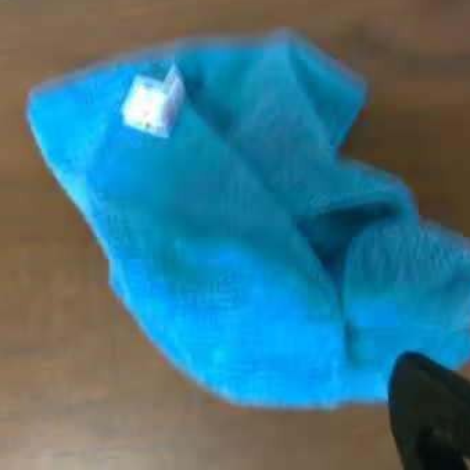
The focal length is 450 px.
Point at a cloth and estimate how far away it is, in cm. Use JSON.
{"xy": [258, 221], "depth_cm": 17.8}
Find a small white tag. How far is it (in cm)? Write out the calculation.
Pixel: (151, 103)
Edge pixels: (130, 88), (179, 106)
Size in the image = sqrt((179 - 130)^2 + (106 - 88)^2) = 52 px
Physical size: about 2.4 cm
Distance from the camera = focal length * physical size / size in the image = 450 * 2.4 / 52 = 20.8 cm
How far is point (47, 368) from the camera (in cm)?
21.8
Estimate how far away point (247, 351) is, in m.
0.17
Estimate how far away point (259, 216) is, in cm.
17.9
